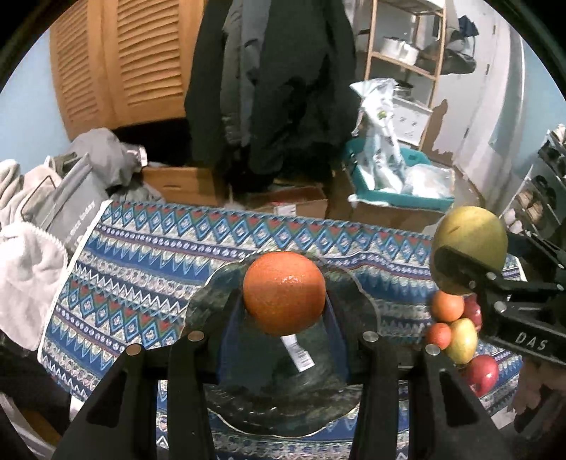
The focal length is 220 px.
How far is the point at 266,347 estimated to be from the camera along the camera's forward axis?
0.265 m

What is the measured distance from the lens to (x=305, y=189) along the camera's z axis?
31.42 inches

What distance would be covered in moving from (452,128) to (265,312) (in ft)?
6.796

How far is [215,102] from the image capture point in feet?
1.524

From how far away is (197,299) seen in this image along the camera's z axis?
0.282m

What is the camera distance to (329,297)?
10.7 centimetres

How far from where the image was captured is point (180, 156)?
77.8cm

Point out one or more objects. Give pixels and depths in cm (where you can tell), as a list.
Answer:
- dark glass plate (209,308)
- red apple (483,370)
- pear (471,244)
- blue patterned cloth (141,248): 34.1 cm
- yellow apple (461,339)

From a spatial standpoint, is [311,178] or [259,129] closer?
[259,129]

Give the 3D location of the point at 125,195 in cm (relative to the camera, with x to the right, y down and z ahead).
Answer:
(-57.3, -15.6, 63.4)

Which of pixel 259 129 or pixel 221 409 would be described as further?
pixel 259 129

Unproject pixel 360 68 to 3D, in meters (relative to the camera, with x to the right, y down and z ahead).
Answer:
(0.274, -0.588, 0.541)

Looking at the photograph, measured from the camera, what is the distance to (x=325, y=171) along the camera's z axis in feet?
2.547

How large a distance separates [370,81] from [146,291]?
65.7cm

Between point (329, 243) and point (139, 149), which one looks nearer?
point (329, 243)

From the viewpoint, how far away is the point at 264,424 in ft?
0.631

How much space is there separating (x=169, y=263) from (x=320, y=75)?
0.567 m

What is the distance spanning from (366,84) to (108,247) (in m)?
0.677
